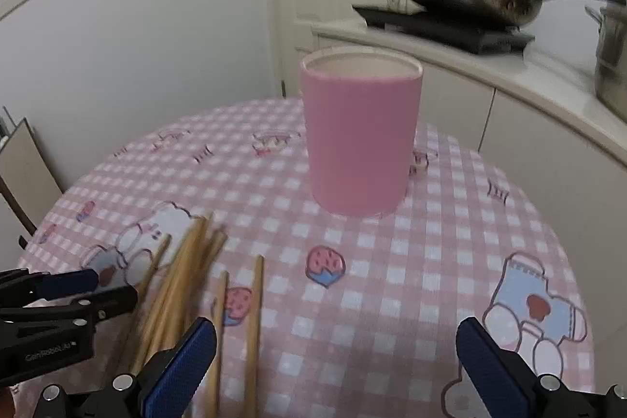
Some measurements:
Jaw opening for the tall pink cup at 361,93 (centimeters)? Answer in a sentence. Width-wise, the tall pink cup at 361,93 comes in at 6.0 cm.
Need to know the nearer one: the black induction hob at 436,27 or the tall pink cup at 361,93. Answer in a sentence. Of the black induction hob at 436,27 and the tall pink cup at 361,93, the shallower in depth is the tall pink cup.
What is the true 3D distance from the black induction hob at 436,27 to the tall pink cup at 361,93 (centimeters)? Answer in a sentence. The segment joining the black induction hob at 436,27 and the tall pink cup at 361,93 has a length of 31.6 cm.
